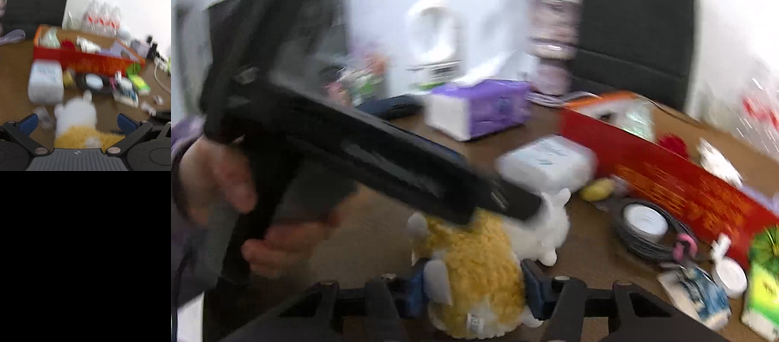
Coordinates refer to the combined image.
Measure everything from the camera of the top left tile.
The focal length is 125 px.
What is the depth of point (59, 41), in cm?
44.7
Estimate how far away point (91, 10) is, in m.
0.517
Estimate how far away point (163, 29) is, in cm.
66.3
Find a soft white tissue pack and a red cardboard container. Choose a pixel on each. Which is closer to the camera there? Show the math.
Soft white tissue pack: pixel (45, 80), depth ≈ 21.0 cm
Red cardboard container: pixel (87, 58), depth ≈ 29.3 cm
Compare the depths: 21.0 < 29.3
Closer to the camera: soft white tissue pack
